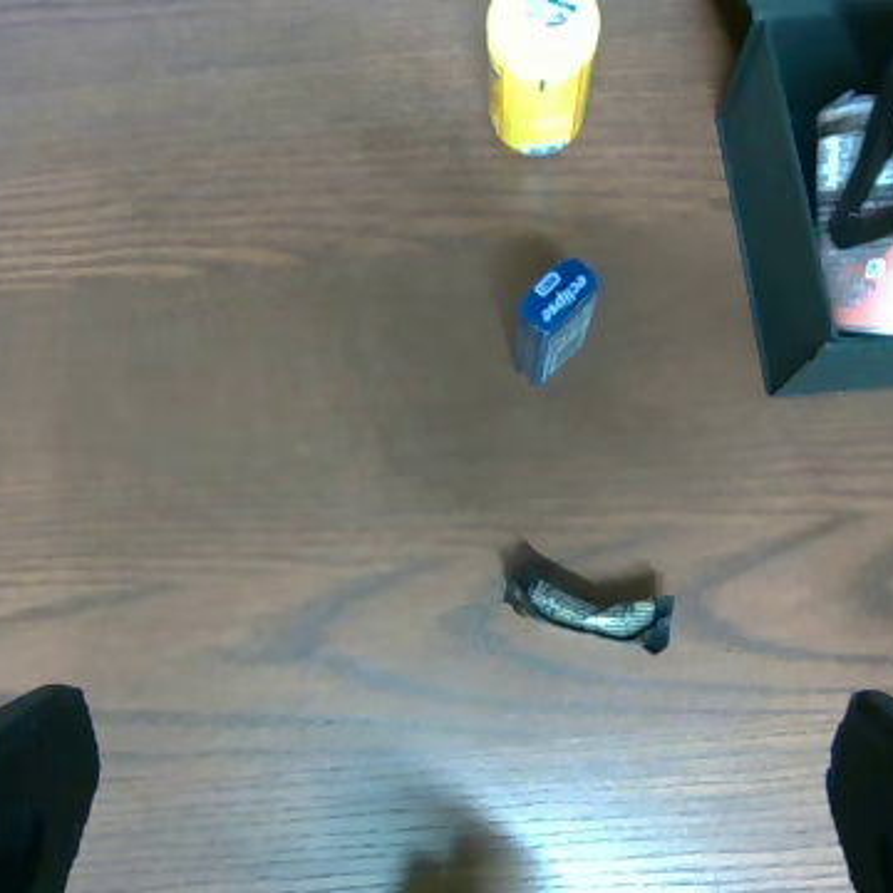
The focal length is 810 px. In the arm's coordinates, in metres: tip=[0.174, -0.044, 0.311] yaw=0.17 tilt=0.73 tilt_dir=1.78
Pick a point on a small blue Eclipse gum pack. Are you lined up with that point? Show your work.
Small blue Eclipse gum pack: at (561, 298)
Where the gripper would land if lowered vertically: (470, 688)
Gap right in the image: about 0.042 m
Gap up in the image: about 0.175 m
Image right, in the arm's axes = (cos(yaw), sin(yaw)) = (cos(0.17), sin(0.17)) = (0.986, 0.169)
Image up, in the arm's axes = (-sin(yaw), cos(yaw)) = (-0.169, 0.986)
Move = gap right * image right + gap up * image up = 0.042 * (0.986, 0.169) + 0.175 * (-0.169, 0.986) = (0.012, 0.180) m
Goal = tip + move = (0.174, -0.044) + (0.012, 0.180) = (0.186, 0.136) m
Length of the move = sqrt(0.012^2 + 0.180^2) = 0.180 m
Lined up (within 0.02 m)? 0.180 >= 0.02, so no
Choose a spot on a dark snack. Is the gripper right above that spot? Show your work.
Dark snack: at (616, 608)
Where the gripper would land if lowered vertically: (470, 688)
Gap right in the image: about 0.069 m
Gap up in the image: about 0.038 m
Image right, in the arm's axes = (cos(yaw), sin(yaw)) = (cos(0.17), sin(0.17)) = (0.986, 0.169)
Image up, in the arm's axes = (-sin(yaw), cos(yaw)) = (-0.169, 0.986)
Move = gap right * image right + gap up * image up = 0.069 * (0.986, 0.169) + 0.038 * (-0.169, 0.986) = (0.062, 0.049) m
Goal = tip + move = (0.174, -0.044) + (0.062, 0.049) = (0.236, 0.005) m
Length of the move = sqrt(0.062^2 + 0.049^2) = 0.079 m
Lined up (within 0.02 m)? 0.079 >= 0.02, so no
